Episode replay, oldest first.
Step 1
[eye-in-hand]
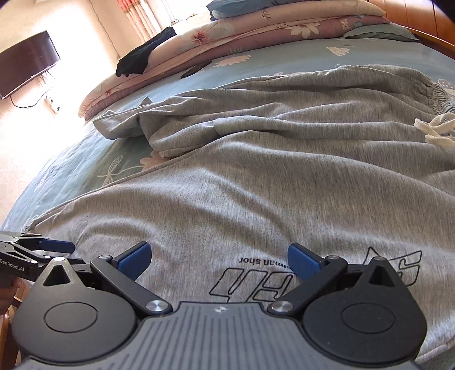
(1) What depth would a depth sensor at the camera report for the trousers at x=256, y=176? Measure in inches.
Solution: 7.9 inches.
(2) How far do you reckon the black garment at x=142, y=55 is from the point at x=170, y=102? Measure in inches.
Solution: 30.9 inches.
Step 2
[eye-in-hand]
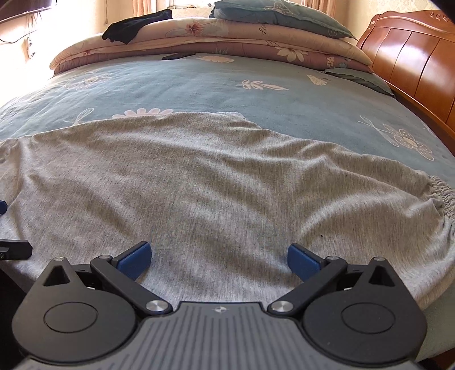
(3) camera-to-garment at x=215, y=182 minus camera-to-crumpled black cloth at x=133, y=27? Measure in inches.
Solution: -21.4 inches.
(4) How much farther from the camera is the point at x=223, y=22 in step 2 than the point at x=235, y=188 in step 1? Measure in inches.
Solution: 21.3 inches.
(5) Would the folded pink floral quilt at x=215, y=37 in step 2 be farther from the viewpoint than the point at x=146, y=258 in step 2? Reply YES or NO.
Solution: YES.
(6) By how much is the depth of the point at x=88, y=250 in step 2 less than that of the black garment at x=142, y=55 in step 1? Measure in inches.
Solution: 27.9 inches.
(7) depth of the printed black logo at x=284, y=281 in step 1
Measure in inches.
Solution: 5.3 inches.
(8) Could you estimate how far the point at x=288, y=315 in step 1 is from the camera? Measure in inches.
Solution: 2.2 inches.
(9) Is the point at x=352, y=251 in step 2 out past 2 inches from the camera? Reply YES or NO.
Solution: YES.
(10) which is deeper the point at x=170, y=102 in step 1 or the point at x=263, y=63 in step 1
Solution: The point at x=263, y=63 in step 1.
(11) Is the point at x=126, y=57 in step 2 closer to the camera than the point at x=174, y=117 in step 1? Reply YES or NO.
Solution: NO.
